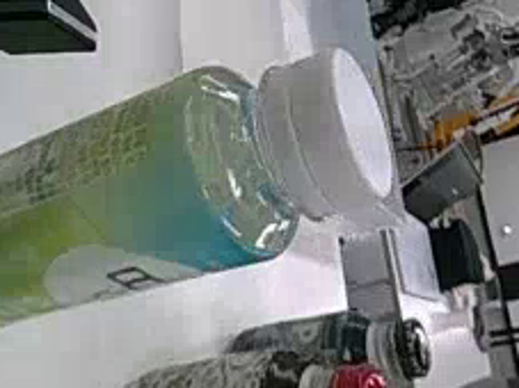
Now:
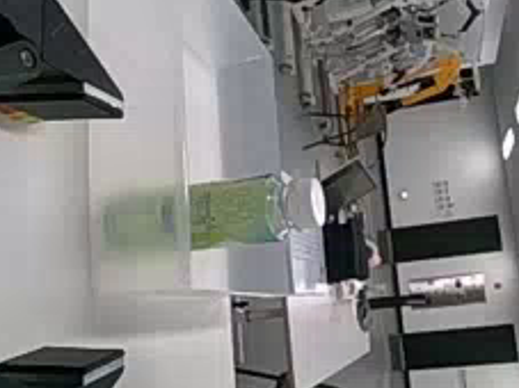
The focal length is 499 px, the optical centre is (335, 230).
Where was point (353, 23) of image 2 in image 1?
[436, 57]
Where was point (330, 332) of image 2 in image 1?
[446, 343]
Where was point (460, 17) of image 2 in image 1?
out of view
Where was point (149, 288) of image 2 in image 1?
hidden
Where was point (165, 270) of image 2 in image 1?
hidden
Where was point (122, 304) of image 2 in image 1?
hidden
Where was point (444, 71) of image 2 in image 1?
out of view
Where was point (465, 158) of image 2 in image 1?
out of view
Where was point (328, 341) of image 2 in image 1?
[445, 353]
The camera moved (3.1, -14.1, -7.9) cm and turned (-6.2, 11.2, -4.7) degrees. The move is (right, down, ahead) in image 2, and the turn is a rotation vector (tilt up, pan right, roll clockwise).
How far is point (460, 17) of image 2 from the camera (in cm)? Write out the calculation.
Match in image 1: out of view, so can't triangulate
Depth by eye ≈ 424.3 cm
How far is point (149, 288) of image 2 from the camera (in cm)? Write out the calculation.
Match in image 1: hidden, so can't triangulate
Depth by eye ≈ 38.6 cm
